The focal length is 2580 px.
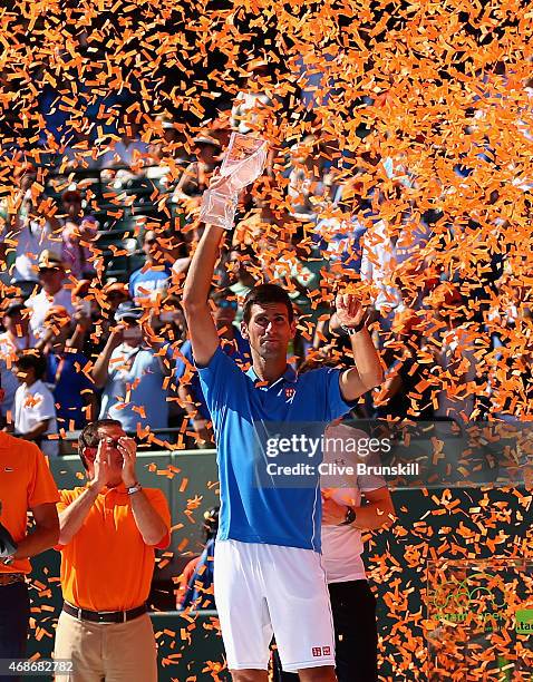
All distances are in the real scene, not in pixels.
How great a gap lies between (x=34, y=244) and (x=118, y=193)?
2.24 ft

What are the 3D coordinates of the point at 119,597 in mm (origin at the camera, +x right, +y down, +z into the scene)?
(-632, 1108, 11102)

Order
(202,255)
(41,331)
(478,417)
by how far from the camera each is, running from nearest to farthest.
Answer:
1. (202,255)
2. (478,417)
3. (41,331)

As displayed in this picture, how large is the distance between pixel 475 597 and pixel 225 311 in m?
3.46

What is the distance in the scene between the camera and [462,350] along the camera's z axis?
14281mm

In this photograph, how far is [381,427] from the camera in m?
14.2

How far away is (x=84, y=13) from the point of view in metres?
16.3

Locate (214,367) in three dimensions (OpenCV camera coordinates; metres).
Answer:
(-0.20, 0.10, 10.18)

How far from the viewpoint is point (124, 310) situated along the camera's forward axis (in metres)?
15.7

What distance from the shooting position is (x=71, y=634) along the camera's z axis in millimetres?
11039

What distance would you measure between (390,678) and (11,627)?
361 centimetres

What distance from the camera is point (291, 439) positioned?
1076 centimetres

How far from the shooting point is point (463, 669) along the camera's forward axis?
453 inches

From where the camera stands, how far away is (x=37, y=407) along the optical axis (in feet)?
52.1

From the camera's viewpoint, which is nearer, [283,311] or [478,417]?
[283,311]

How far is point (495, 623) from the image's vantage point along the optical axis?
12492 mm

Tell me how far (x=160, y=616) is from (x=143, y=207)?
4.39 meters

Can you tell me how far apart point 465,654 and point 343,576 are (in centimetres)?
66

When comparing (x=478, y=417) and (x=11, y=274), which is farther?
(x=11, y=274)

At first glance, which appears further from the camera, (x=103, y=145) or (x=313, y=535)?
(x=103, y=145)

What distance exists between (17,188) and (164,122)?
1155 mm

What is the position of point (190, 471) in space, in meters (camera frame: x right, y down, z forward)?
(-0.42, 0.73, 14.29)

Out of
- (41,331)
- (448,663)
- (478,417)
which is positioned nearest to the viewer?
(448,663)
